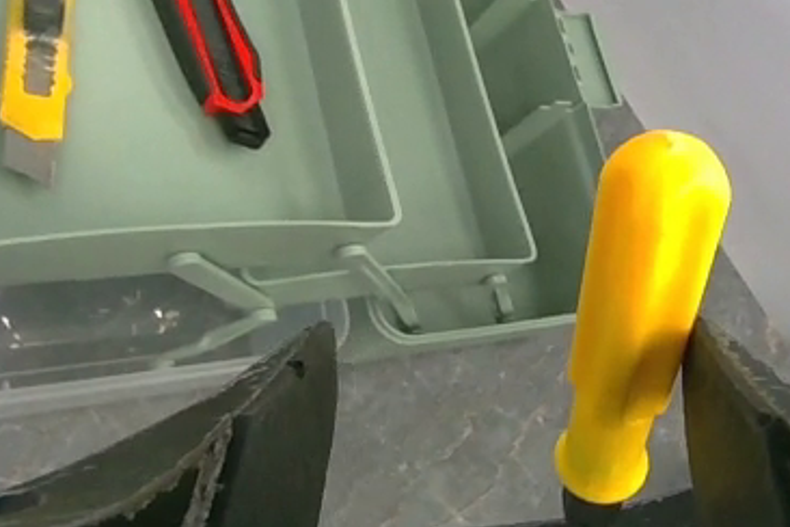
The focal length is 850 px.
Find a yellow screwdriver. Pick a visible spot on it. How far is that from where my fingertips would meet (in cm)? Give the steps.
Where the fingertips would meet: pixel (508, 348), depth ≈ 14.9 cm
Yellow screwdriver: pixel (663, 199), depth ≈ 12.3 cm
Ahead = object depth - fingertip depth = 12.3 - 14.9 = -2.6 cm
Right of the fingertips ≈ 2.3 cm
Down from the fingertips ≈ -2.5 cm
Distance = sqrt(ahead^2 + right^2 + down^2) = sqrt((-2.6)^2 + 2.3^2 + (-2.5)^2) = 4.3 cm
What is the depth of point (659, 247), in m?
0.128
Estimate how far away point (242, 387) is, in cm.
11.3
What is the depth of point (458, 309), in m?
0.523
